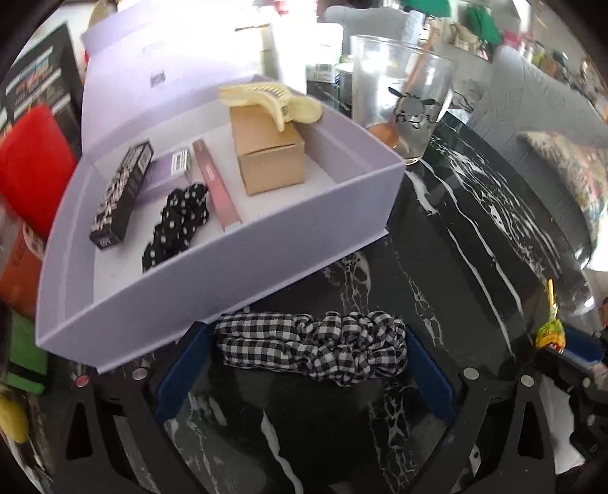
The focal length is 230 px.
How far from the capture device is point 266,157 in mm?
139

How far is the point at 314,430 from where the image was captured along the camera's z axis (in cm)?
9.1

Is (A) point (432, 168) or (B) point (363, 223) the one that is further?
(A) point (432, 168)

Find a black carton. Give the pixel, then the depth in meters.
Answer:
[122, 194], 0.132 meters

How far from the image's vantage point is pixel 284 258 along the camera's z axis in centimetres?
11.1

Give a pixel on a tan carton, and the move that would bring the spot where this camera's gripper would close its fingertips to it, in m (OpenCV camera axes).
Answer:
(270, 156), offset (-0.021, -0.100, 0.009)

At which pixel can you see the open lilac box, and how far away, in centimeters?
(228, 258), 9.0 centimeters

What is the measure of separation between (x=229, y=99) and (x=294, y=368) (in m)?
0.22

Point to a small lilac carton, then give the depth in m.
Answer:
(167,179), 0.163 m

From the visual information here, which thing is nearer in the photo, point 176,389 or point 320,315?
point 176,389

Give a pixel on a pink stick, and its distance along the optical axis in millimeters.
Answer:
(217, 186), 155 millimeters

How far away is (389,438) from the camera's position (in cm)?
8.5

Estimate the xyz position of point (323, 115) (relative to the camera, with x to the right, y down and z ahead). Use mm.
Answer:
(15, -101, 143)

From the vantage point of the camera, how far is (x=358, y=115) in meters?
0.17

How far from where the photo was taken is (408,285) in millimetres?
129

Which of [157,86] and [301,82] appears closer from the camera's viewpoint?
[157,86]

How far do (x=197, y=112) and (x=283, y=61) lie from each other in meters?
0.13

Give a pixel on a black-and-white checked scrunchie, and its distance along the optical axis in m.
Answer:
[315, 348], 0.100 m

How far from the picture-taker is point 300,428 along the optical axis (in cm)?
9.2

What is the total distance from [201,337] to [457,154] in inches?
11.61

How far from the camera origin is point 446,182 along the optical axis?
0.584ft

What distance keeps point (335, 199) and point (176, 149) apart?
22.0 centimetres

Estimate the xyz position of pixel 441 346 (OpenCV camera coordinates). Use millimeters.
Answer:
(79, 51, 108)
